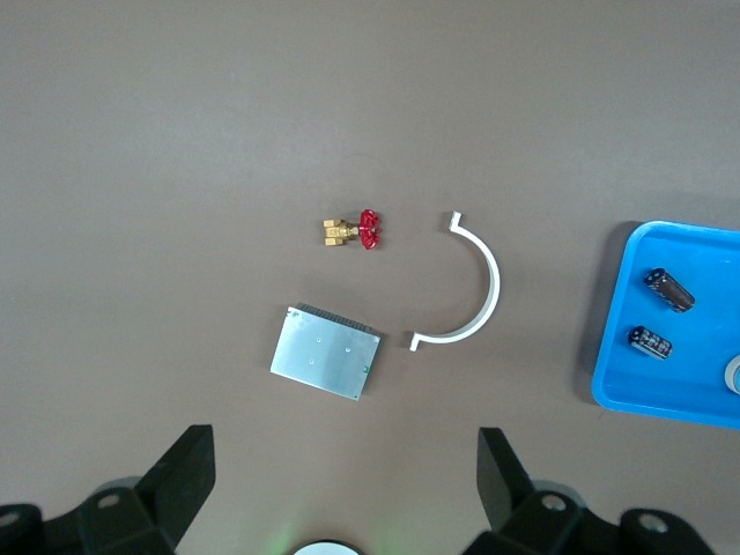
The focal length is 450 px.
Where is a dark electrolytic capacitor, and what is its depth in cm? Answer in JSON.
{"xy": [659, 280], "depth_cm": 58.6}
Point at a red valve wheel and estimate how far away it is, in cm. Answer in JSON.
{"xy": [368, 219], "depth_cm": 57.5}
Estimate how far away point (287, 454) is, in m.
0.684
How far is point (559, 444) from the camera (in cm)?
66.2
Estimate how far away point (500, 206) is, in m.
0.604
